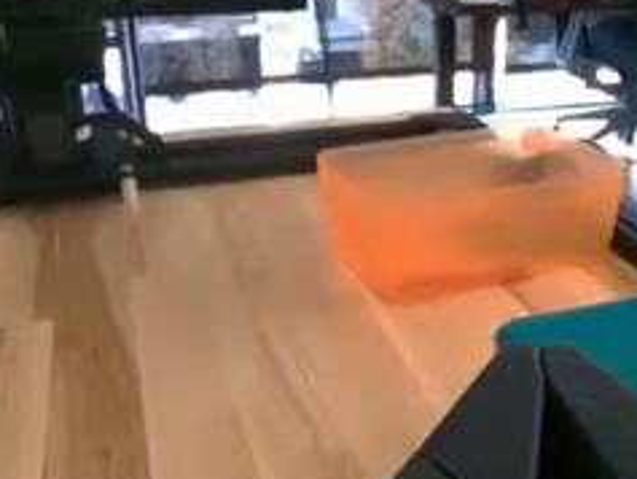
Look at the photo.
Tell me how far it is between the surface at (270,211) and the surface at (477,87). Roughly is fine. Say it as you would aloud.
Three hundred twenty-six centimetres
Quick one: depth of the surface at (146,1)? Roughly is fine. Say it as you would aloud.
Fifty-six centimetres
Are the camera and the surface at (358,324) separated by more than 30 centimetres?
Yes
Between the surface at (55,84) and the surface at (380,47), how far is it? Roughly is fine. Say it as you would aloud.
Three hundred fourteen centimetres
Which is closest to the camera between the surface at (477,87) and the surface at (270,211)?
The surface at (270,211)
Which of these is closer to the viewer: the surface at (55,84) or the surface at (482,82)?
The surface at (55,84)
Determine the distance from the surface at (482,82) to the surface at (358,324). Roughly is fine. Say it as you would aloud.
Three hundred forty-one centimetres
